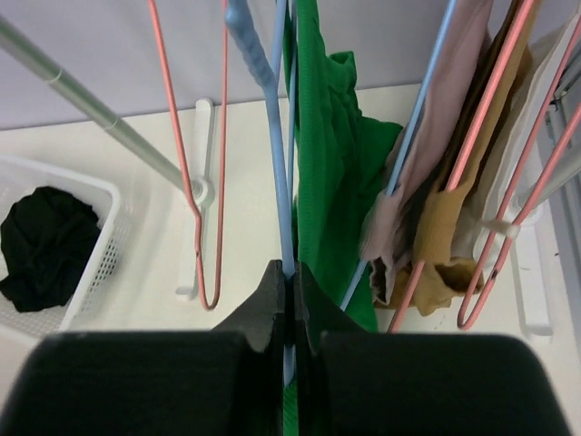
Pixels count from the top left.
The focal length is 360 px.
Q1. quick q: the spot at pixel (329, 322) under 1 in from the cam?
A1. No.

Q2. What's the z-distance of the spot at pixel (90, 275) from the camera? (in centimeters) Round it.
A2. 52 cm.

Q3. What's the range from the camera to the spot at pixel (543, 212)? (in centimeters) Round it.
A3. 52 cm.

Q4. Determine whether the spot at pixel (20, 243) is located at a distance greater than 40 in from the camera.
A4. No.

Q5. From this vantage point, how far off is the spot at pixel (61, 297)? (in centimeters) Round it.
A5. 59 cm.

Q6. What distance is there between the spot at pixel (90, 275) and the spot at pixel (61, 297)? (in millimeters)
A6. 125 mm.

